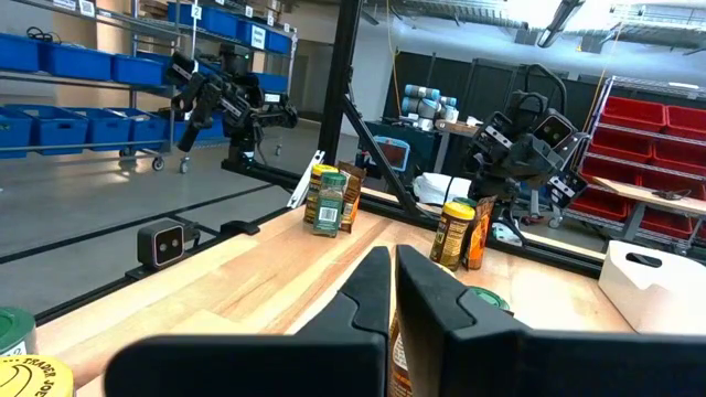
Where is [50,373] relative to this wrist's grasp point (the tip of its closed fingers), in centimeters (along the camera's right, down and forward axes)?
(-14.6, 5.9, 4.9)

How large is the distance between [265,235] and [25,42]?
9.840ft

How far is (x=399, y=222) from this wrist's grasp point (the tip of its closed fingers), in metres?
0.668

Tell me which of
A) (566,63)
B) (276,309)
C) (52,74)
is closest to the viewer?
(276,309)

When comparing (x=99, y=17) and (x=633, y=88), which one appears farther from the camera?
(x=633, y=88)

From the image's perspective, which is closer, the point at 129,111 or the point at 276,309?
the point at 276,309

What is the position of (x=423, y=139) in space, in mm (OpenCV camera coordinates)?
(537, -474, 2765)

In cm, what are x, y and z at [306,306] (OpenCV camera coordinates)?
(-5.6, 12.4, 42.0)

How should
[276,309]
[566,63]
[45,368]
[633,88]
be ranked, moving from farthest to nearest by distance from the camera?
1. [566,63]
2. [633,88]
3. [276,309]
4. [45,368]

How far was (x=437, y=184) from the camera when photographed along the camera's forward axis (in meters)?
2.469

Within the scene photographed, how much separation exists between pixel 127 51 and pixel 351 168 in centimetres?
377.2

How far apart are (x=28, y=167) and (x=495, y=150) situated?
12.683 ft

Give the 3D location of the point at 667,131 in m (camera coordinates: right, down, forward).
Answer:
(3.048, -0.669, 3.425)

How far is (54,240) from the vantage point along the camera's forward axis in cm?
202.4

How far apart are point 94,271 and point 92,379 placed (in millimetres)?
1921

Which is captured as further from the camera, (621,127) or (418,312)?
(621,127)

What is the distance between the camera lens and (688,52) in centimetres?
397.0

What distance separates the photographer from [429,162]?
2819 millimetres

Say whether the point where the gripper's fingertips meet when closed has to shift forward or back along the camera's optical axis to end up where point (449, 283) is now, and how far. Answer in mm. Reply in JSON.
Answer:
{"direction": "back", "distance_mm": 31}

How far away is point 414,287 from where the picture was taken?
0.078 meters

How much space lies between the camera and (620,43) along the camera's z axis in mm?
4199

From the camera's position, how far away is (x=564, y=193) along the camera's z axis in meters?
0.558

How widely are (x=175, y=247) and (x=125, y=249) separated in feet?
6.517

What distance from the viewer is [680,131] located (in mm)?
3398

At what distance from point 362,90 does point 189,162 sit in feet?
8.076

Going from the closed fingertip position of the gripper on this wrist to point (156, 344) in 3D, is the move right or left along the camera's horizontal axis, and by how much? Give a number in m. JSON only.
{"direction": "left", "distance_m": 0.030}

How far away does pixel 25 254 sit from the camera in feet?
5.984
